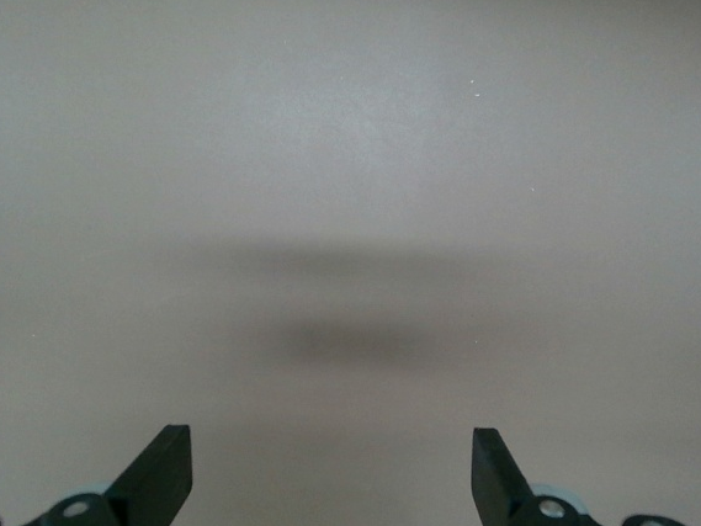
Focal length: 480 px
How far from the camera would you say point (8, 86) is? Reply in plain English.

The camera is separated from point (8, 86) by 0.442 meters.

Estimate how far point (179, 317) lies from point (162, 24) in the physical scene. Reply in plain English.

The distance from point (162, 24) to point (179, 317) is 0.271 meters.

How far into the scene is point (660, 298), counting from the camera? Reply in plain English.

The photo places point (660, 298) at a depth of 0.465 meters.

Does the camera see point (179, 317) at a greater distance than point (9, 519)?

No

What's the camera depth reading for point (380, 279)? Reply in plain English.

The camera is separated from point (380, 279) by 0.466 meters.

